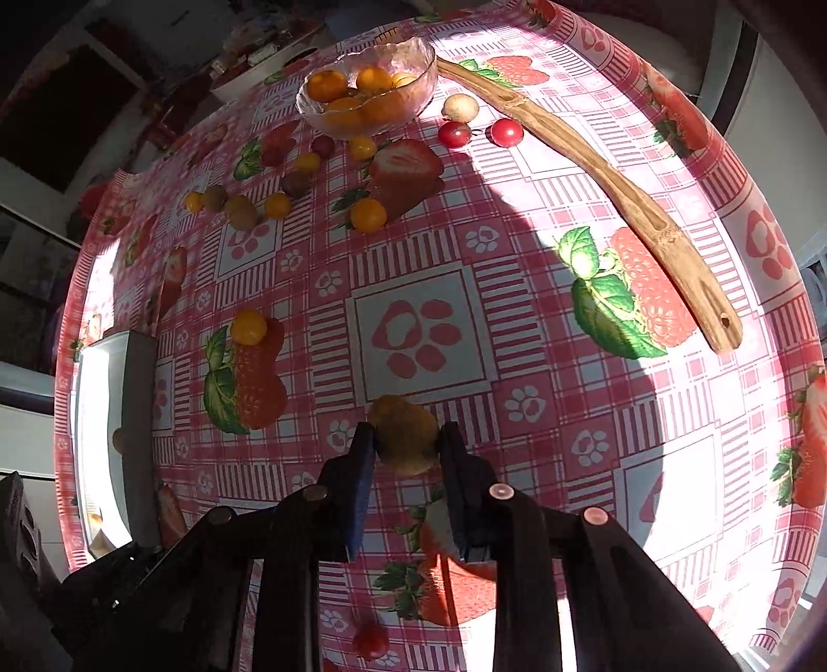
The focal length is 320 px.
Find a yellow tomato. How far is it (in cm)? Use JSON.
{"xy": [406, 440], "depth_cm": 10.9}
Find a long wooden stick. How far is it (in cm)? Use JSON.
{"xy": [610, 181], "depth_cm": 14.4}
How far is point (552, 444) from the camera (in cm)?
13.6
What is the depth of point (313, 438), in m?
0.17
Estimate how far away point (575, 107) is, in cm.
17.0
